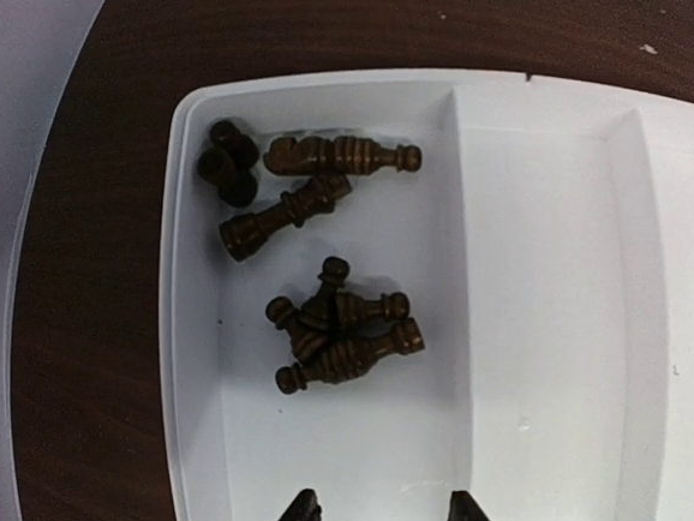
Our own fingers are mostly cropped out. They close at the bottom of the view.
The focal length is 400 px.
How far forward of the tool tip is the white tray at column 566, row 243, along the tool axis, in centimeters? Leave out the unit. 9.5
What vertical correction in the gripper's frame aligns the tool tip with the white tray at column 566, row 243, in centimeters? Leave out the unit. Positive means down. -4.2
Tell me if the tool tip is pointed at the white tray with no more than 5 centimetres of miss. No
